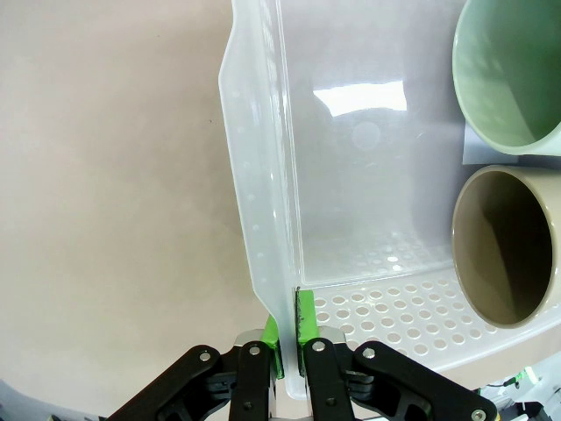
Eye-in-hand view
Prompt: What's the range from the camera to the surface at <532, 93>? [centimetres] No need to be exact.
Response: 14

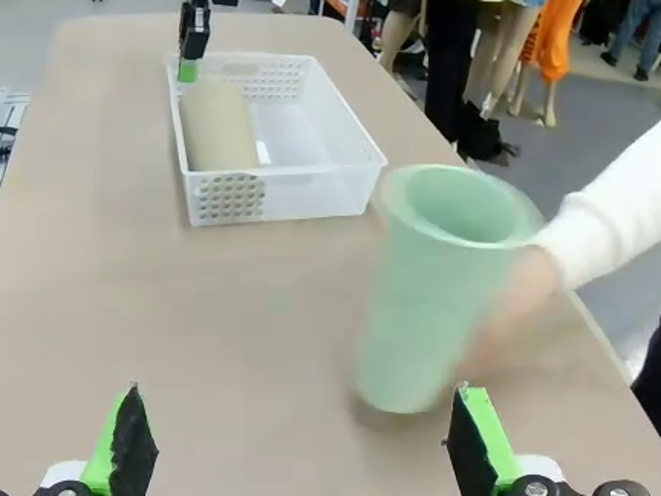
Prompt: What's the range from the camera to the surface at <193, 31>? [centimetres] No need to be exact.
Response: 61

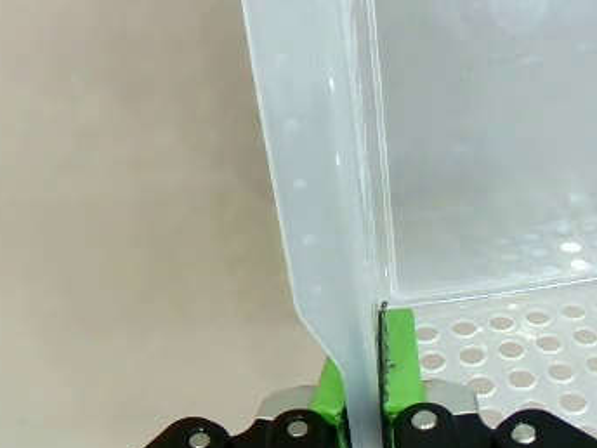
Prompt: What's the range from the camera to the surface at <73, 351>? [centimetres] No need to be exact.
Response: 23

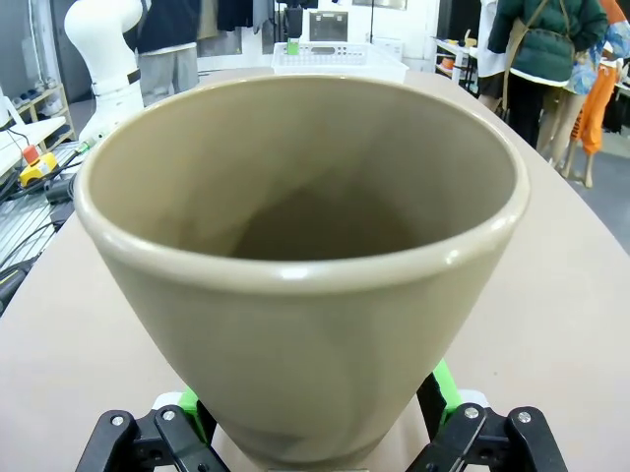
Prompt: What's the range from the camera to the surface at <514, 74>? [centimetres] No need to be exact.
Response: 138

